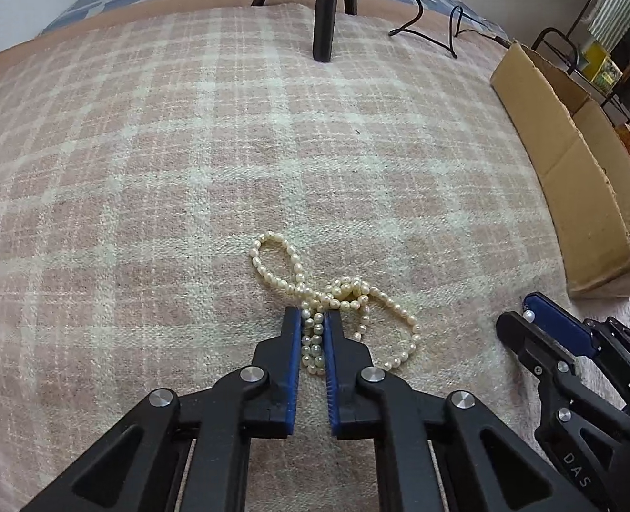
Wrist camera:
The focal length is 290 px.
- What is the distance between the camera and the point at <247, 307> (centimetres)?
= 12
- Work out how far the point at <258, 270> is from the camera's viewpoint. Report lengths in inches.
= 5
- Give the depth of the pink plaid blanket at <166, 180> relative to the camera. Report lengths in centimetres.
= 13
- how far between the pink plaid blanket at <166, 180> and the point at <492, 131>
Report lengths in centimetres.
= 25
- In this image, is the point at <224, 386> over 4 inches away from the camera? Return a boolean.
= False
